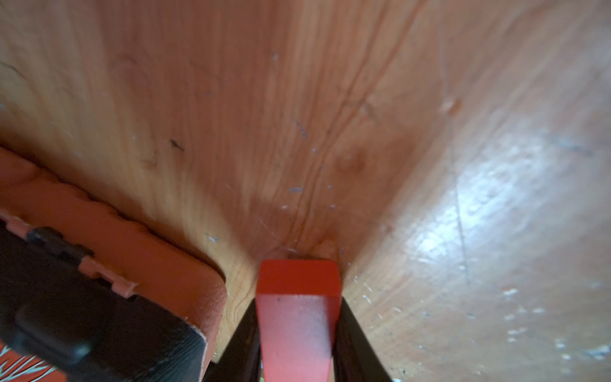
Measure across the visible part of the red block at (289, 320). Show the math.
Physical span ~ 2.9 cm
Edges: (258, 320), (337, 320)
Span in pixels = 337 - 258 = 79 px
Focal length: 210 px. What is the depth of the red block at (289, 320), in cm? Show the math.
Distance from the camera = focal length * physical span / span in pixels = 210 * 2.9 / 79 = 7.7 cm
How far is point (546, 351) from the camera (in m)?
0.075
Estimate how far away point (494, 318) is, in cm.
7.4
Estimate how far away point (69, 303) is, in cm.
8.3
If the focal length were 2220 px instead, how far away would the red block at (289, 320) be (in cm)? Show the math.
Distance from the camera = focal length * physical span / span in pixels = 2220 * 2.9 / 79 = 81.5 cm
